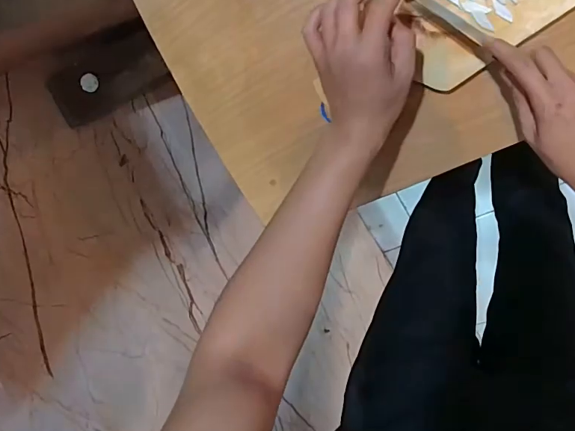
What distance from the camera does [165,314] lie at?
62.8 centimetres

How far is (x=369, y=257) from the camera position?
1249mm

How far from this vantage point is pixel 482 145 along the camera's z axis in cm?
48.6

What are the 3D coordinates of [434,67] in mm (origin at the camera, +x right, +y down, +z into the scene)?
(147, -154, 439)

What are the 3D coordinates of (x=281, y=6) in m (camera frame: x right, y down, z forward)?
(-0.017, -0.227, 0.469)

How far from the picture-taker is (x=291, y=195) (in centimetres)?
42.8

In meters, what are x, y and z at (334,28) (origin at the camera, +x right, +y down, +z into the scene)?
(0.035, -0.161, 0.374)

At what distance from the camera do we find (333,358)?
3.007ft

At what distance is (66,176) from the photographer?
0.56 metres

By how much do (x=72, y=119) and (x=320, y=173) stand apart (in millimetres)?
391

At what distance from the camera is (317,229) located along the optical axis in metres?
0.41

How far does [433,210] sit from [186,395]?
632mm

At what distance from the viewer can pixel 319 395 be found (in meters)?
0.84

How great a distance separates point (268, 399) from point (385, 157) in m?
0.30

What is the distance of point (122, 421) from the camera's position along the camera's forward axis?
49.8cm

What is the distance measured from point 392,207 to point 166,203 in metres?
0.74
